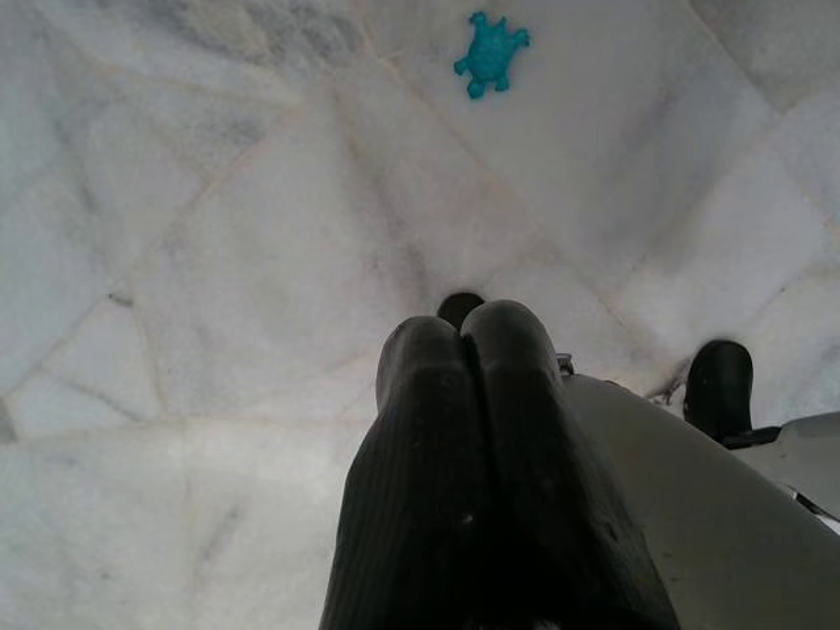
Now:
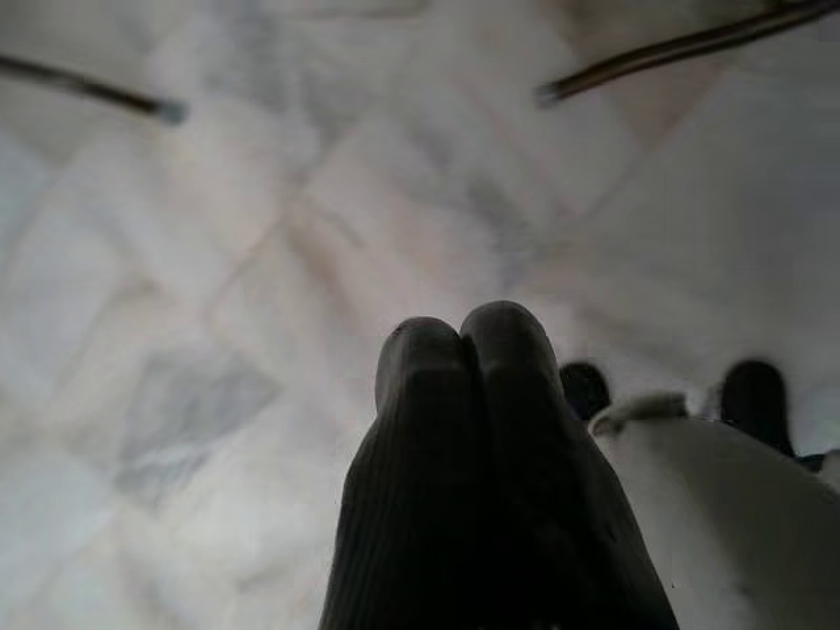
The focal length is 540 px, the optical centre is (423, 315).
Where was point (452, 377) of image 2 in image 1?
on the gripper
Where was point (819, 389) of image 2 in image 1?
out of view
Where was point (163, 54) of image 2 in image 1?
out of view
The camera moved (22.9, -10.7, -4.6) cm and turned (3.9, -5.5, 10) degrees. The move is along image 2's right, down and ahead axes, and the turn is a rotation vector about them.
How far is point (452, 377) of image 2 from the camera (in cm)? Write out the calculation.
Match in image 1: it moves with the camera, so can't triangulate
Estimated depth ≈ 7.2 cm
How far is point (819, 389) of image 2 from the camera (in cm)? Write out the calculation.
Match in image 1: out of view, so can't triangulate
Estimated depth ≈ 58.7 cm
